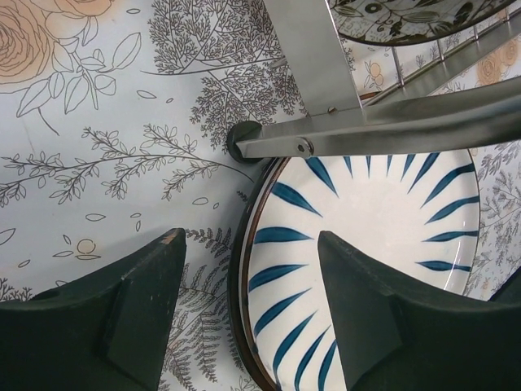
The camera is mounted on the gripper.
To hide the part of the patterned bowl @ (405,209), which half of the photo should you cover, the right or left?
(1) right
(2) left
(1)
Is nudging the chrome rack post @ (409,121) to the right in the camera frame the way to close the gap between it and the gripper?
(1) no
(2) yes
(1)
